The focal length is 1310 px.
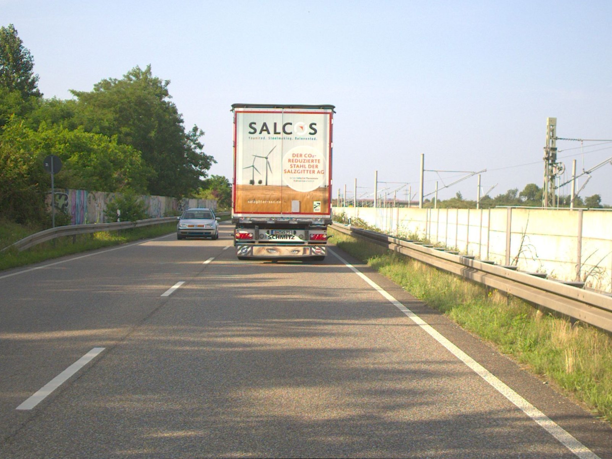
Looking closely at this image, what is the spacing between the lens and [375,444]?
27.8 feet

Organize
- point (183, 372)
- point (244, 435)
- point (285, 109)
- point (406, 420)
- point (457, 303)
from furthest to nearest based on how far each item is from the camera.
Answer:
point (285, 109)
point (457, 303)
point (183, 372)
point (406, 420)
point (244, 435)

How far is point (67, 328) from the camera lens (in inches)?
622

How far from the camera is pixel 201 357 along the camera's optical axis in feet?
43.1

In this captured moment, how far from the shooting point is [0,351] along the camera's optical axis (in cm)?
1345

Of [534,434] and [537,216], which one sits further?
[537,216]

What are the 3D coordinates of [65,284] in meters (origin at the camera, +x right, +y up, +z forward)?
(-4.43, -1.00, 24.14)

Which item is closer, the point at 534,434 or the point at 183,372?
the point at 534,434

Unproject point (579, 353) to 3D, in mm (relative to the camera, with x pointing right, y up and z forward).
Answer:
(2562, -1152, 12296)

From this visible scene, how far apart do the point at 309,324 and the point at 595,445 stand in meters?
8.30

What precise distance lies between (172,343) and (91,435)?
583 cm

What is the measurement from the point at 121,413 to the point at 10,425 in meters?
0.88

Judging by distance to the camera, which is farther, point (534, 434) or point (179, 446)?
point (534, 434)

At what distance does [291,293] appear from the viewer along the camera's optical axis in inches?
883

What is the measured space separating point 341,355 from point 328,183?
63.1ft

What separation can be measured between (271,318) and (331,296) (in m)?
4.48

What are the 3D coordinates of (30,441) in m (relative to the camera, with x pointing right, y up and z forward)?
(-1.77, -1.35, 8.38)

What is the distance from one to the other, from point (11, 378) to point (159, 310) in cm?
731

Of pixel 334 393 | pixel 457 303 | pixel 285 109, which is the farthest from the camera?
pixel 285 109

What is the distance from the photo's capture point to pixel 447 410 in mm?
9910

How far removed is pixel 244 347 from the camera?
14.0 m

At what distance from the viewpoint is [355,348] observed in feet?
45.9

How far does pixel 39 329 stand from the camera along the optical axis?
51.9 feet
